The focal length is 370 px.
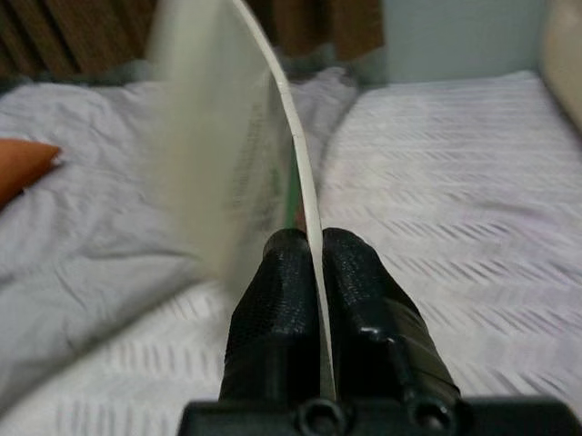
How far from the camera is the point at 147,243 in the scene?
21.07 inches

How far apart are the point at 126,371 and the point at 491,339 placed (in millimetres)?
391

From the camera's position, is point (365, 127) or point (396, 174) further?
point (365, 127)

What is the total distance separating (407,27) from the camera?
2.744 feet

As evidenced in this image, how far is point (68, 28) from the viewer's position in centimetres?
101.2

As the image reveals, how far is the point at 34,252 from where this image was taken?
592 mm

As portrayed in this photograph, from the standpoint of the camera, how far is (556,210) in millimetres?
474

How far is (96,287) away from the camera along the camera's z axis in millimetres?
478

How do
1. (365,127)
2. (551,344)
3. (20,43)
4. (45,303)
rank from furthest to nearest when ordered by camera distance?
1. (20,43)
2. (365,127)
3. (45,303)
4. (551,344)

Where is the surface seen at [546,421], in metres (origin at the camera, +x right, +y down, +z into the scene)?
(0.034, 0.027, 0.049)

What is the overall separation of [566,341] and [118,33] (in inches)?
48.76

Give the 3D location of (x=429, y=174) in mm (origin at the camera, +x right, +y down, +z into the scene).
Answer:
(225, -65, 587)

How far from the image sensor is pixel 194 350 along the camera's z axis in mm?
418

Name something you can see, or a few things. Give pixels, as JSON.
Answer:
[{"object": "booklet", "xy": [219, 154]}]

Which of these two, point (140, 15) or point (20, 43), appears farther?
point (20, 43)

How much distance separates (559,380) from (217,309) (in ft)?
1.17

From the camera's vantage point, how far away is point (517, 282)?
1.318ft

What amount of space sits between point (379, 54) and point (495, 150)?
1.367 ft
